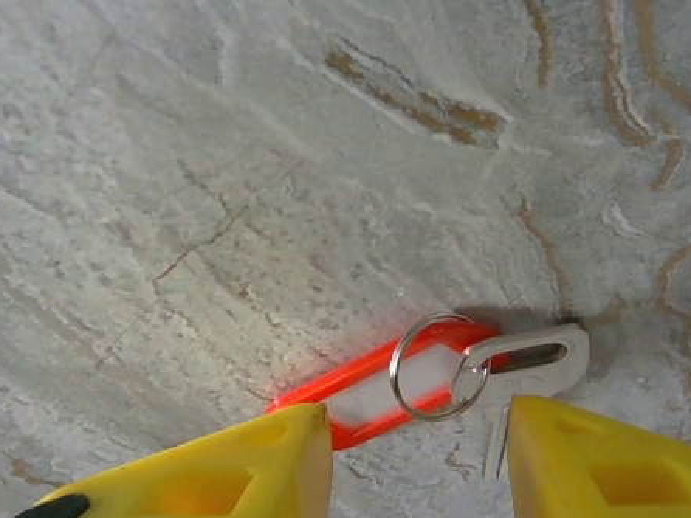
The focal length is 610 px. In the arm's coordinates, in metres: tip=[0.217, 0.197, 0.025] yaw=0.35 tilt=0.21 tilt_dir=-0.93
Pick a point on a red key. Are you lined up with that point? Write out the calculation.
Red key: pixel (378, 379)
Where the gripper would land: (415, 362)
Error right in the picture ≈ -0.006 m
Error up in the picture ≈ -0.003 m
Picture right, in the arm's axes = (cos(yaw), sin(yaw)) = (cos(0.35), sin(0.35)) = (0.939, 0.343)
Picture up, in the arm's axes = (-sin(yaw), cos(yaw)) = (-0.343, 0.939)
Move = error right × picture right + error up × picture up = -0.006 × (0.939, 0.343) + (-0.003) × (-0.343, 0.939) = (-0.005, -0.005) m
Goal = tip + move = (0.217, 0.197) + (-0.005, -0.005) = (0.212, 0.192) m
Distance to move = √((-0.005)² + (-0.005)²) = 0.007 m
Lined up (within 0.02 m)? 0.007 < 0.02, so yes
